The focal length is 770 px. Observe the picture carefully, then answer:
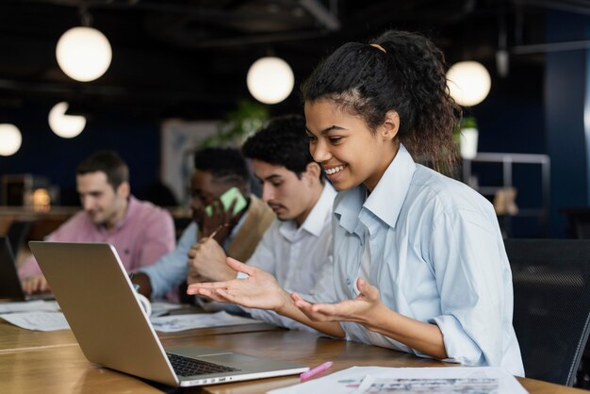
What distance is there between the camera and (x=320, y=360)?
1.63 meters

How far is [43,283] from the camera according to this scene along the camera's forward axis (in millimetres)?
3416

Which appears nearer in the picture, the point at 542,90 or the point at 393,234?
the point at 393,234

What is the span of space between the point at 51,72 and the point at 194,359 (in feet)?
34.8

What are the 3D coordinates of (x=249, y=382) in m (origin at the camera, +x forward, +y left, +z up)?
(1.41, 0.08, -0.34)

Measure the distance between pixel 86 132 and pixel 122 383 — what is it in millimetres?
13390

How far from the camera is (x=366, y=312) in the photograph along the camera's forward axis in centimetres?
151

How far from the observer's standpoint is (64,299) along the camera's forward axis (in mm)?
1612

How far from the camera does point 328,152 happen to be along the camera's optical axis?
181 cm

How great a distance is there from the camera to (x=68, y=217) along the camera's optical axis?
996cm

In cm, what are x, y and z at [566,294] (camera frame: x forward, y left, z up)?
(184, -65, -23)

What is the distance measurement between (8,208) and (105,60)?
5675mm

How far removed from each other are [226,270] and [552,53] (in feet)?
24.6

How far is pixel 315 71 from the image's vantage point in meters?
1.92

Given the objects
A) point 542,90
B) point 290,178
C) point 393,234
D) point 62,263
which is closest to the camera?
point 62,263

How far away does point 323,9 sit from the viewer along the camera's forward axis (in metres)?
7.22

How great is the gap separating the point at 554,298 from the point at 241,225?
1747 millimetres

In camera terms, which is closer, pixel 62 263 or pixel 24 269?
pixel 62 263

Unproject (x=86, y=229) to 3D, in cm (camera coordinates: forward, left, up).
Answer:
(423, 115, -18)

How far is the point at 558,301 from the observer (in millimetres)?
1856

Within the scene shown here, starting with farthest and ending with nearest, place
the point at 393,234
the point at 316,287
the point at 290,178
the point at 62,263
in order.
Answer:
1. the point at 290,178
2. the point at 316,287
3. the point at 393,234
4. the point at 62,263

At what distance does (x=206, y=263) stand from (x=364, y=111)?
37.6 inches

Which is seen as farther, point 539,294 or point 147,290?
point 147,290
